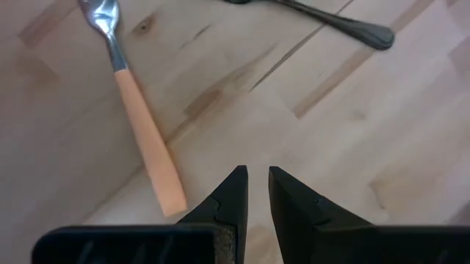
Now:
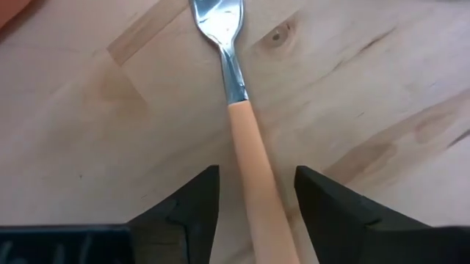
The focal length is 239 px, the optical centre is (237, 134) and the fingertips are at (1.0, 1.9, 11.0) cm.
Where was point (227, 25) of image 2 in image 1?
[108, 19]
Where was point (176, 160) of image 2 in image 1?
[84, 112]
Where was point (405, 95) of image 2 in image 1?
[225, 61]
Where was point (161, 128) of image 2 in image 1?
[70, 91]
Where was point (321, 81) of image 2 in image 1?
[174, 55]
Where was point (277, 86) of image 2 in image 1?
[147, 59]
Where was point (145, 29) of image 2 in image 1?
[47, 21]
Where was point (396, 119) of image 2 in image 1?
[221, 76]
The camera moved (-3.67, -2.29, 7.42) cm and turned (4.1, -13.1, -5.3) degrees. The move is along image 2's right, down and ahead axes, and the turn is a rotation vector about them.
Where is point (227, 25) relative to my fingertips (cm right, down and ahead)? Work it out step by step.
In image 1: (108, 19)
Lens distortion: small
With the camera's turn undone = (108, 19) rotated by (-4.1, 13.1, 5.3) degrees = (183, 40)
Parallax in x = 183 − 227 = -44 px
Pixels from centre = 183 − 237 = -54 px
Depth = (focal length × move right − pixels from centre × move ahead) ÷ parallax = (239 × (-3.67) − (-54) × 7.42) ÷ (-44) = (-877.13 − (-400.68)) ÷ (-44) = -476.45 ÷ (-44) = 10.8 cm
Right of the camera = (x − centre x) × depth ÷ focal length = (227 − 237) × 10.8 ÷ 239 = -0.5 cm
Down from the camera = (y − centre y) × depth ÷ focal length = (25 − 134) × 10.8 ÷ 239 = -4.9 cm
Offset = (right, down, depth) − fingertips = (-0.5, -4.9, 10.8) − (1.0, 1.9, 11.0) = (-1.5, -6.8, -0.2) cm
Would closing now pinch that exact spot? no
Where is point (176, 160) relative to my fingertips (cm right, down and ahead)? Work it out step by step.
In image 1: (84, 112)
Lens distortion: small
With the camera's turn undone = (84, 112) rotated by (-4.1, 13.1, 5.3) degrees = (154, 120)
Parallax in y = 120 − 160 = -40 px
Pixels from centre = 120 − 134 = -14 px
Depth = (focal length × move down − pixels from centre × move ahead) ÷ parallax = (239 × (-2.29) − (-14) × 7.42) ÷ (-40) = (-547.31 − (-103.88)) ÷ (-40) = -443.43 ÷ (-40) = 11.1 cm
Right of the camera = (x − centre x) × depth ÷ focal length = (176 − 237) × 11.1 ÷ 239 = -2.8 cm
Down from the camera = (y − centre y) × depth ÷ focal length = (160 − 134) × 11.1 ÷ 239 = 1.2 cm
Offset = (right, down, depth) − fingertips = (-2.8, 1.2, 11.1) − (1.0, 1.9, 11.0) = (-3.8, -0.7, 0.1) cm
Would closing now pinch that exact spot? maybe
